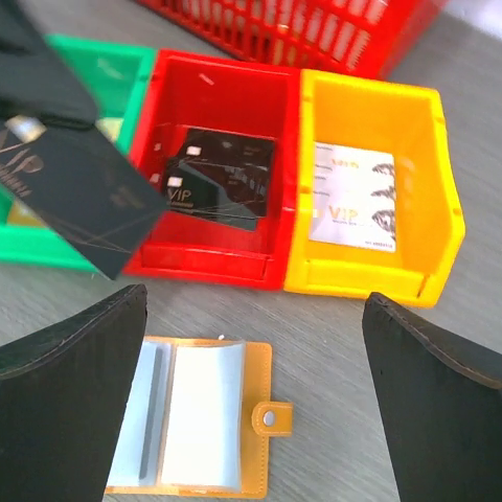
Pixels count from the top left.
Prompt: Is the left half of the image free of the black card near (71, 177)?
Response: no

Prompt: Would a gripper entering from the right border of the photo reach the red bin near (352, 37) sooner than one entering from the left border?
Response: yes

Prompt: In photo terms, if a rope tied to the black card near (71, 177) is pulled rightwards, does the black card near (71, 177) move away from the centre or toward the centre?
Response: toward the centre

